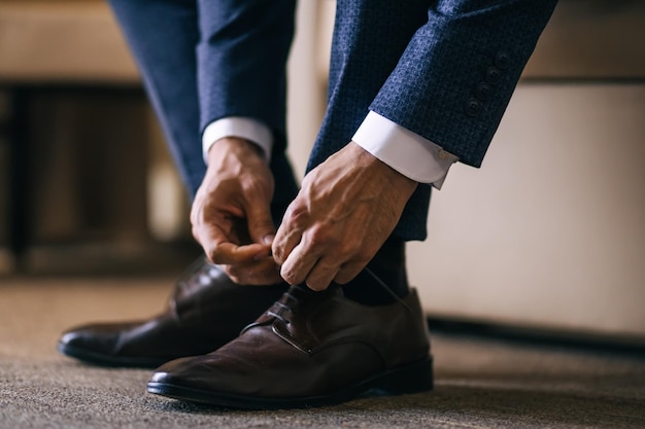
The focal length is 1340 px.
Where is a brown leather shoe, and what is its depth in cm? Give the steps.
Location: (308, 356)
Edge pixels: (147, 385), (426, 335)
Size in the image = sqrt((426 - 147)^2 + (385 - 335)^2) = 283 px
True size ≈ 27.1 cm
Depth = focal length * true size / size in the image = 1340 * 27.1 / 283 = 128.3 cm
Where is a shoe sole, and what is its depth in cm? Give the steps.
Location: (370, 386)
Edge pixels: (149, 392), (432, 382)
Size in the image = sqrt((432 - 149)^2 + (392 - 382)^2) = 283 px
True size ≈ 27.9 cm
Depth = focal length * true size / size in the image = 1340 * 27.9 / 283 = 132.1 cm
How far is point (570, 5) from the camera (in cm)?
164.8
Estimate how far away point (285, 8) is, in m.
1.536
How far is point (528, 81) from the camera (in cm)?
169.6
